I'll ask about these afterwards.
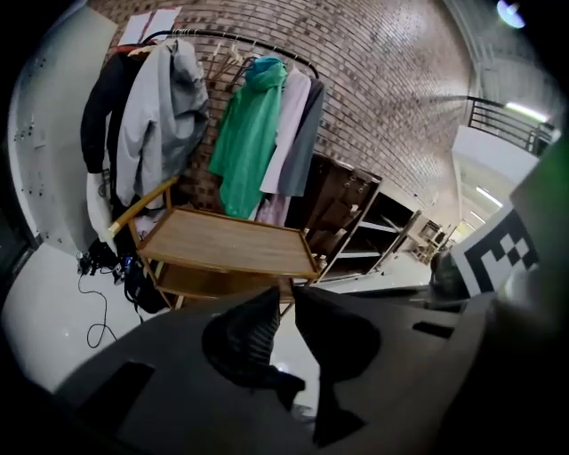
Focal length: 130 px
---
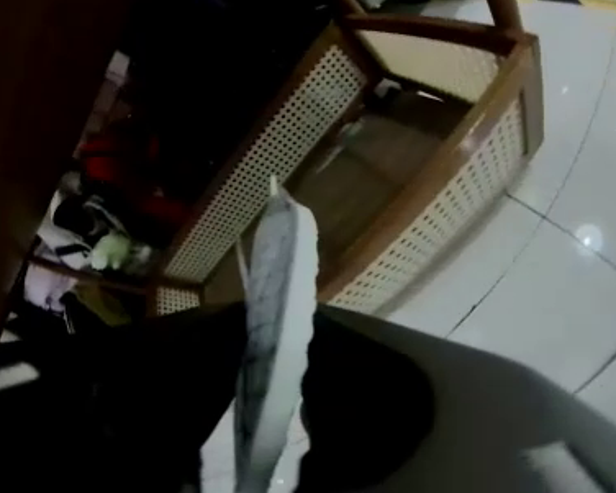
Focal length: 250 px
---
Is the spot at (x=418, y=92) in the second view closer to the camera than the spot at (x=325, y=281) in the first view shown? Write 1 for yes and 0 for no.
1

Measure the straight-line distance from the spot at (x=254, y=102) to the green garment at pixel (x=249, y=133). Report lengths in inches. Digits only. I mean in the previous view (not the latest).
6.1

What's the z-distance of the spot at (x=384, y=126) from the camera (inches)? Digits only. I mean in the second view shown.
17.1

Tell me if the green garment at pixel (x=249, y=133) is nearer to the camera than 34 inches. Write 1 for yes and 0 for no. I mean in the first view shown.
1

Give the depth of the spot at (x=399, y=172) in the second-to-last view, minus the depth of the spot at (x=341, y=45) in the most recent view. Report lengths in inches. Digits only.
38.2

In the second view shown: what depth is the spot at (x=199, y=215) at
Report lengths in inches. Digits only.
18.8

